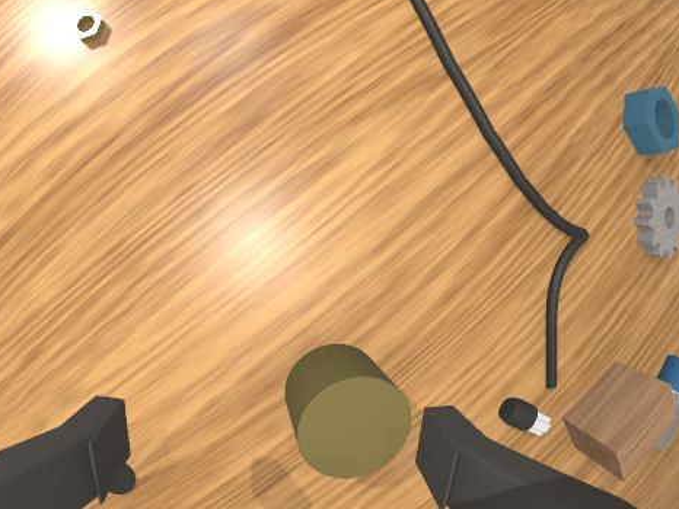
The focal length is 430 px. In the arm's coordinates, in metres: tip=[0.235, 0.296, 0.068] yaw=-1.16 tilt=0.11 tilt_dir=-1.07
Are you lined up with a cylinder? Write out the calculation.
Cylinder: at (346, 412)
Going straight down, the gripper lands at: (257, 349)
Offset right in the picture: about 0.029 m
Offset up in the picture: about -0.011 m
Picture right, in the arm's axes = (cos(yaw), sin(yaw)) = (cos(-1.16), sin(-1.16)) = (0.399, -0.917)
Picture up, in the arm's axes = (-sin(yaw), cos(yaw)) = (0.917, 0.399)
Move = offset right * picture right + offset up * picture up = 0.029 * (0.399, -0.917) + (-0.011) * (0.917, 0.399) = (0.001, -0.031) m
Goal = tip + move = (0.235, 0.296) + (0.001, -0.031) = (0.236, 0.265) m
Distance to move = sqrt(0.001^2 + (-0.031)^2) = 0.031 m
Lined up (within 0.02 m)? 0.031 >= 0.02, so no
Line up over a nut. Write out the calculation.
Nut: at (83, 19)
Going straight down, the gripper lands at: (257, 349)
Offset right in the picture: about -0.082 m
Offset up in the picture: about 0.143 m
Picture right, in the arm's axes = (cos(yaw), sin(yaw)) = (cos(-1.16), sin(-1.16)) = (0.399, -0.917)
Picture up, in the arm's axes = (-sin(yaw), cos(yaw)) = (0.917, 0.399)
Move = offset right * picture right + offset up * picture up = -0.082 * (0.399, -0.917) + 0.143 * (0.917, 0.399) = (0.098, 0.132) m
Goal = tip + move = (0.235, 0.296) + (0.098, 0.132) = (0.333, 0.428) m
Distance to move = sqrt(0.098^2 + 0.132^2) = 0.164 m
Lined up to begin with (within 0.02 m)? 0.164 >= 0.02, so no
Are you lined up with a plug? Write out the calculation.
Plug: at (523, 416)
Going straight down, the gripper lands at: (257, 349)
Offset right in the picture: about 0.136 m
Offset up in the picture: about -0.039 m
Picture right, in the arm's axes = (cos(yaw), sin(yaw)) = (cos(-1.16), sin(-1.16)) = (0.399, -0.917)
Picture up, in the arm's axes = (-sin(yaw), cos(yaw)) = (0.917, 0.399)
Move = offset right * picture right + offset up * picture up = 0.136 * (0.399, -0.917) + (-0.039) * (0.917, 0.399) = (0.019, -0.140) m
Goal = tip + move = (0.235, 0.296) + (0.019, -0.140) = (0.254, 0.156) m
Distance to move = sqrt(0.019^2 + (-0.140)^2) = 0.141 m
Lined up (within 0.02 m)? 0.141 >= 0.02, so no
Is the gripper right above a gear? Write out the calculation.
Gear: at (652, 216)
Going straight down, the gripper lands at: (257, 349)
Offset right in the picture: about 0.226 m
Offset up in the picture: about 0.068 m
Picture right, in the arm's axes = (cos(yaw), sin(yaw)) = (cos(-1.16), sin(-1.16)) = (0.399, -0.917)
Picture up, in the arm's axes = (-sin(yaw), cos(yaw)) = (0.917, 0.399)
Move = offset right * picture right + offset up * picture up = 0.226 * (0.399, -0.917) + 0.068 * (0.917, 0.399) = (0.153, -0.180) m
Goal = tip + move = (0.235, 0.296) + (0.153, -0.180) = (0.388, 0.116) m
Distance to move = sqrt(0.153^2 + (-0.180)^2) = 0.236 m
Lined up (within 0.02 m)? 0.236 >= 0.02, so no
